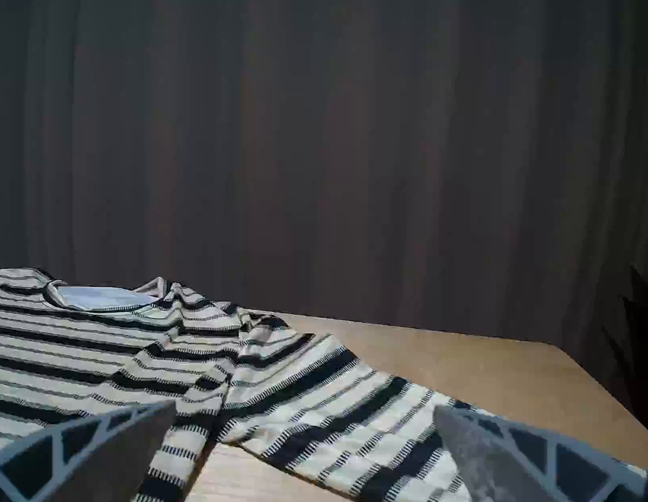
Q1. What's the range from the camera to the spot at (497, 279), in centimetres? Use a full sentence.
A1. The spot at (497, 279) is at a depth of 102.0 centimetres.

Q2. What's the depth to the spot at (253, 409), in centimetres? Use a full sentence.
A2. The camera is separated from the spot at (253, 409) by 26.3 centimetres.

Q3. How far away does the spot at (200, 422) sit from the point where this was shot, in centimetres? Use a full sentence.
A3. The range from the camera to the spot at (200, 422) is 22.2 centimetres.

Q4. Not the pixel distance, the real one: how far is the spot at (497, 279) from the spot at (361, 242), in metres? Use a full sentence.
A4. Between the spot at (497, 279) and the spot at (361, 242), the distance is 0.372 metres.

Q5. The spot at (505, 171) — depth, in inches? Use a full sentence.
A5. The spot at (505, 171) sits 38.3 inches from the camera.

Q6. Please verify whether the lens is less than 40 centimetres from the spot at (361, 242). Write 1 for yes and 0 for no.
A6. 0

